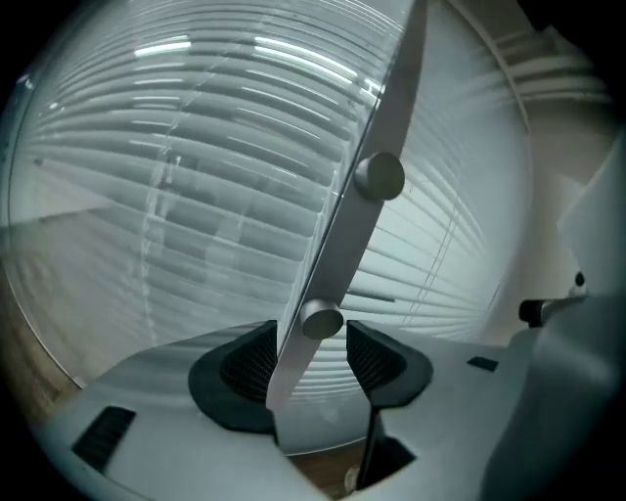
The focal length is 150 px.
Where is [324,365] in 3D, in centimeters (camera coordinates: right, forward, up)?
(1.5, 18.7, -17.2)

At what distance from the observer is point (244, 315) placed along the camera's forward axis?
13.0 cm

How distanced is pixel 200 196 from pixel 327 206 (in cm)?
10.3

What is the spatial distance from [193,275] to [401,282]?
9.40 inches

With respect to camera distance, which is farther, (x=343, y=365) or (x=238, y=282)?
(x=343, y=365)

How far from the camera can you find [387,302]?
0.186 metres

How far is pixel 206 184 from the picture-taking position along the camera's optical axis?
95mm

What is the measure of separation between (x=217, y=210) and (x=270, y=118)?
0.086 meters

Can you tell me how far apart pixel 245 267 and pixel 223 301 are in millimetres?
43

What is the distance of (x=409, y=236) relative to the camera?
0.540ft

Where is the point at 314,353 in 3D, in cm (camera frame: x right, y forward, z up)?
(0.1, 13.1, -10.4)

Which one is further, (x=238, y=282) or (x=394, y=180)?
(x=238, y=282)

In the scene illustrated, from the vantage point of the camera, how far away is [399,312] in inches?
7.84

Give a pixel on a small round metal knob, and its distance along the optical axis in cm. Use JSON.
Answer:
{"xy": [321, 318], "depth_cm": 9.2}

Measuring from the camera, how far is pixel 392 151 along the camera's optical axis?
0.089 metres

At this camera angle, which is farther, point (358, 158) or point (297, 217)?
point (297, 217)

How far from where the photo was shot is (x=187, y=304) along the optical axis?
0.370 ft

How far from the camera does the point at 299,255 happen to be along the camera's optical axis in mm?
129
